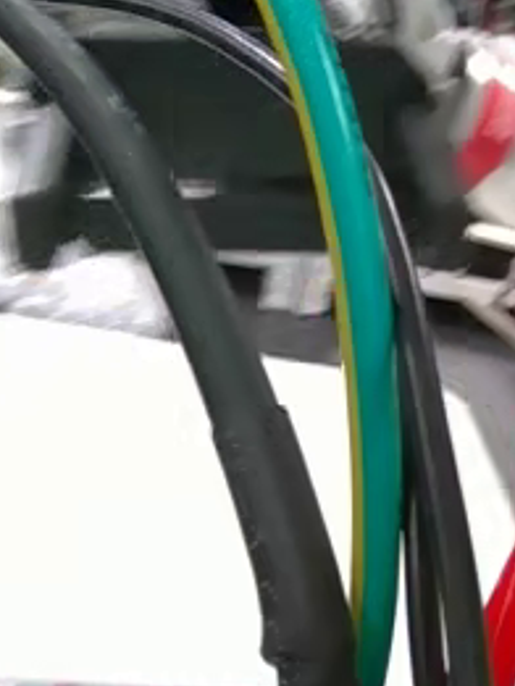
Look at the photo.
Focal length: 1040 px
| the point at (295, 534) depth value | 7.7 cm |
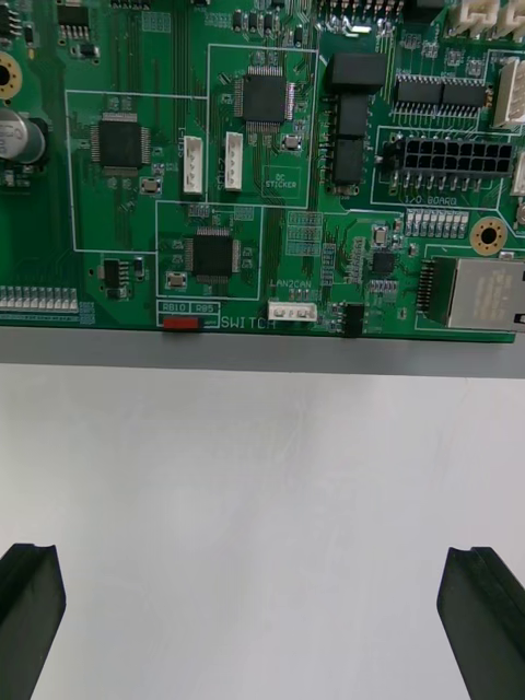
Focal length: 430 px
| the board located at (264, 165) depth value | 10.4 cm |
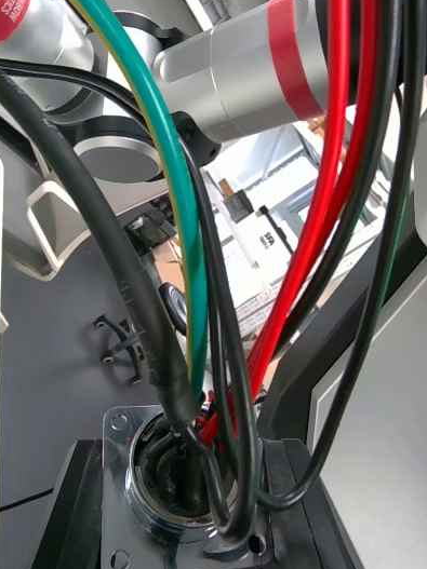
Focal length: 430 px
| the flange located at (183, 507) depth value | 9.4 cm |
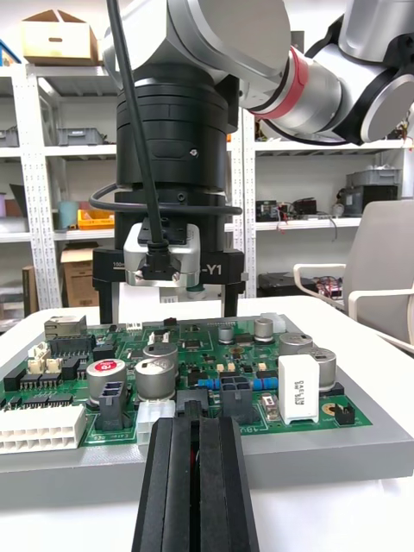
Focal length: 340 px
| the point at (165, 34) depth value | 19.3 cm |
